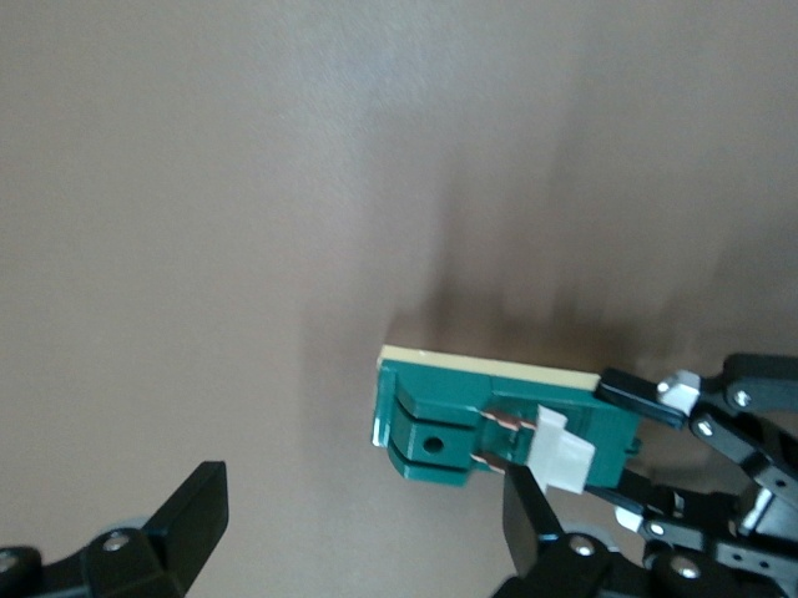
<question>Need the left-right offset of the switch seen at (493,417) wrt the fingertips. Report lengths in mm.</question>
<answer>right: 50 mm</answer>
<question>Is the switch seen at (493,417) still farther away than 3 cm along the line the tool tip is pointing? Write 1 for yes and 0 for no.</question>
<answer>1</answer>
